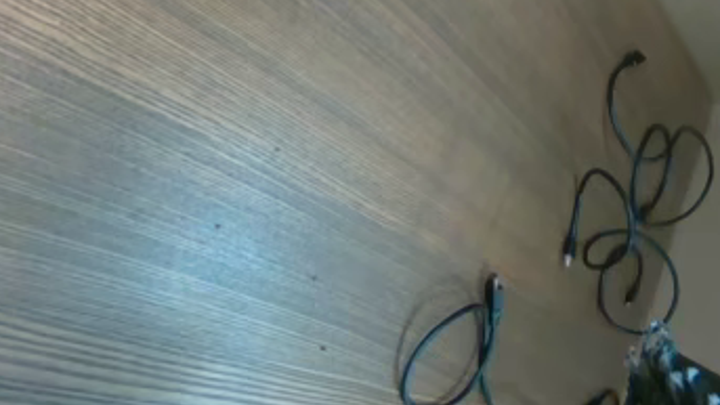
Prompt: I'd like the distance from the camera to the surface at (x=200, y=112). Measure in m. Answer in JSON.
Response: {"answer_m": 0.385}

Prompt: farther from camera: the surface at (x=397, y=212) than the surface at (x=133, y=233)? Answer in JSON.
Response: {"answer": true}

Prompt: Compared with the surface at (x=401, y=282), is the surface at (x=639, y=74) closer to the camera? Answer in JSON.
Response: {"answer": false}

Prompt: Can you tell how far the surface at (x=103, y=307) is from the camera (m)? Answer in JSON.
Response: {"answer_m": 0.371}

Prompt: Please tell me the depth of the surface at (x=366, y=238) as seen from the camera. Measure in m. Answer in JSON.
Response: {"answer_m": 0.516}

Prompt: Straight-line distance, the surface at (x=401, y=282) to the surface at (x=103, y=307) (m)? Answer in JSON.
Response: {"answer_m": 0.257}

